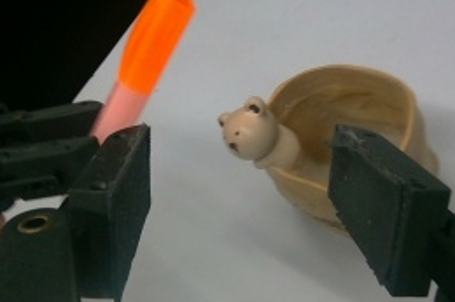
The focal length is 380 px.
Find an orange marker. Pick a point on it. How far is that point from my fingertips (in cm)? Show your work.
Where the fingertips would meet: at (237, 152), depth ≈ 11.2 cm
Orange marker: at (168, 11), depth ≈ 13.9 cm
Ahead = object depth - fingertip depth = 13.9 - 11.2 = 2.7 cm
Right of the fingertips ≈ -2.3 cm
Down from the fingertips ≈ -5.0 cm
Distance = √(ahead² + right² + down²) = √(2.7² + (-2.3)² + (-5.0)²) = 6.1 cm
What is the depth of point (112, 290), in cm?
7.5
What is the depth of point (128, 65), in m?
0.150
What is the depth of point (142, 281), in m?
0.288
